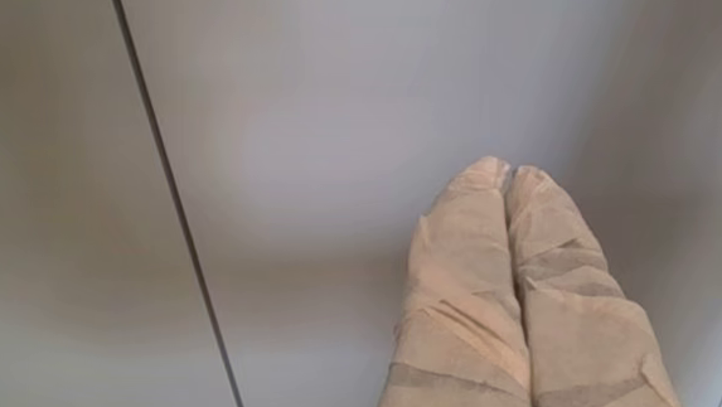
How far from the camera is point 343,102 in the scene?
0.49m

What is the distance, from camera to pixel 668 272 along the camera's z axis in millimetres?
629

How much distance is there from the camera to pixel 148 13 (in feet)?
1.42

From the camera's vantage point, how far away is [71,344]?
60.5cm

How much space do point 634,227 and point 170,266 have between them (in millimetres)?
330

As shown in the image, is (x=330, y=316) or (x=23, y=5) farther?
(x=330, y=316)

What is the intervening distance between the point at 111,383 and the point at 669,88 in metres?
0.46

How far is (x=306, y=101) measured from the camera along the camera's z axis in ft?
1.58

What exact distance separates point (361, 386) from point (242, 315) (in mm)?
138

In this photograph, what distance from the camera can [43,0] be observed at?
423 millimetres

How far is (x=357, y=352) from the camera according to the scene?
65.7 cm

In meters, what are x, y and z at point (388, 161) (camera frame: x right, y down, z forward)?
(0.018, -0.026, 0.520)

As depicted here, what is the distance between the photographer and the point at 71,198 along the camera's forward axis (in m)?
0.51

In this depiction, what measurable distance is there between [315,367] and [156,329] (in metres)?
0.13

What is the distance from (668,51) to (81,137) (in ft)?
1.14

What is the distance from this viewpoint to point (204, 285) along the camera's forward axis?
22.91 inches

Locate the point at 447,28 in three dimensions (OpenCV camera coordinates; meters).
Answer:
(0.049, -0.097, 0.458)

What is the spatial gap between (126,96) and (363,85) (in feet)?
0.43

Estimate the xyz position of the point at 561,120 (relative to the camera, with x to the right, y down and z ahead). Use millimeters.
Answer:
(127, -52, 512)
